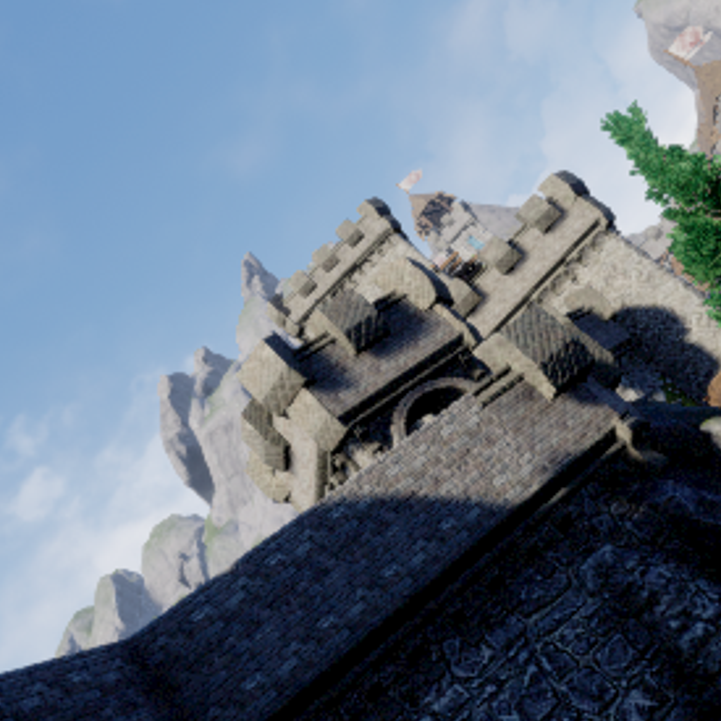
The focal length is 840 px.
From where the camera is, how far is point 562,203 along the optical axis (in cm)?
4352

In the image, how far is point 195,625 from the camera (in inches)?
576

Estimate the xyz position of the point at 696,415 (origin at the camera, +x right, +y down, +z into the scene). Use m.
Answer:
(8.03, 1.29, 19.81)

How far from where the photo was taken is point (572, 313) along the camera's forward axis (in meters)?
38.4

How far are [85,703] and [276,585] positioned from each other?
3.70 meters

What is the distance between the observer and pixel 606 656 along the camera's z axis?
1514 centimetres

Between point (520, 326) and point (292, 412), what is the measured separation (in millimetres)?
7352

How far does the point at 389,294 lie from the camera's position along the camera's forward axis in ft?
83.1

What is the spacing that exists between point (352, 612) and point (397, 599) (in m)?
0.83

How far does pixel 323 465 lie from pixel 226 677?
383 inches

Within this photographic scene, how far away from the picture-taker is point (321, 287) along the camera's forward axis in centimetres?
6094

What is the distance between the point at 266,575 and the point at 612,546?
6773 millimetres

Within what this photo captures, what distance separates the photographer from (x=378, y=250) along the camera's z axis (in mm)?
60459

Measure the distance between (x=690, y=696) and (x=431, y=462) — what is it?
6211 millimetres

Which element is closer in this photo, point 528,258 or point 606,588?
point 606,588

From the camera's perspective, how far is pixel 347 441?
22.7 meters

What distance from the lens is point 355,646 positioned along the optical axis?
1450cm

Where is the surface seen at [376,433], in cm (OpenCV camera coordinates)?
(48, 196, 2282)

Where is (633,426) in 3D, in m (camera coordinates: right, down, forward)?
(5.75, 1.35, 17.47)
